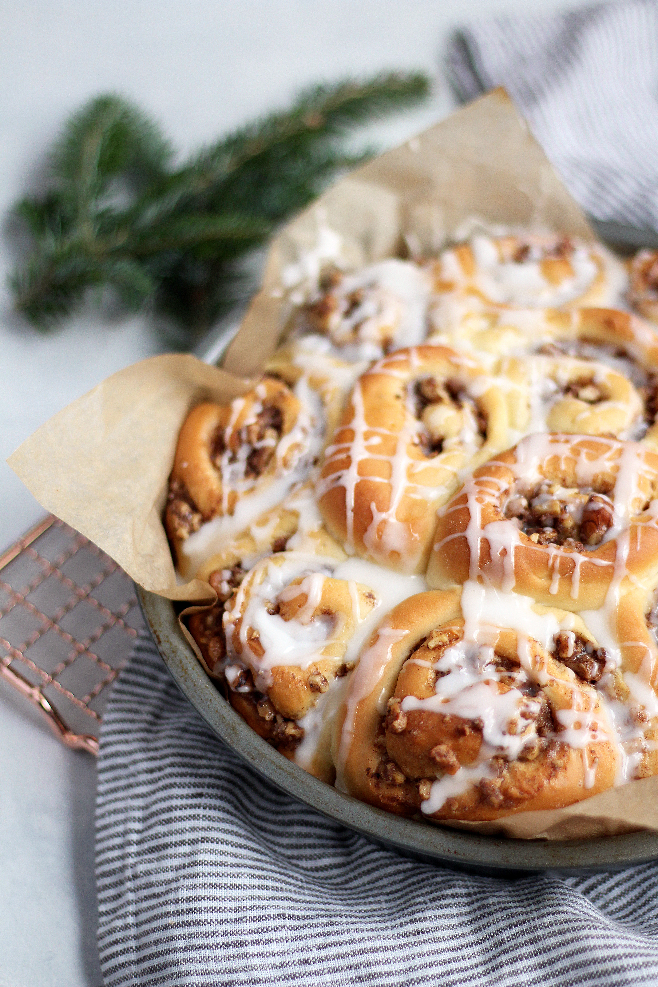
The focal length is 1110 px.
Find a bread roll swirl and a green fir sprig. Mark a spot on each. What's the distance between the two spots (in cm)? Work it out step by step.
Bread roll swirl: pixel (472, 717), depth ≈ 29.3 cm
Green fir sprig: pixel (184, 202), depth ≈ 45.5 cm
Difference in the image plane ≈ 20.3 cm
Depth difference = 45.5 - 29.3 = 16.2 cm
Distance = sqrt(difference in the image plane^2 + depth difference^2) = sqrt(20.3^2 + 16.2^2) = 26.0 cm
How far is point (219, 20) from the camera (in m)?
0.557
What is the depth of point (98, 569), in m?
0.401
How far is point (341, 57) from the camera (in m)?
0.564
